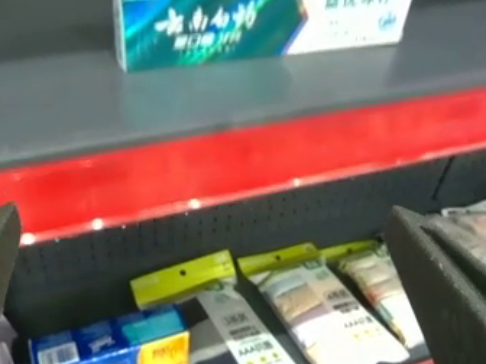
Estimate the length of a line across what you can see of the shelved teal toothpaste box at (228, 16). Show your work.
True size ≈ 21.8 cm
Opposite edges: (114, 26), (409, 2)
Size in the image = √((409 − 114)² + (26 − 2)²) = 296 px
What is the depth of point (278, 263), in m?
0.747
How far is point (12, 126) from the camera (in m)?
0.270
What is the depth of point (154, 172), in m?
0.267
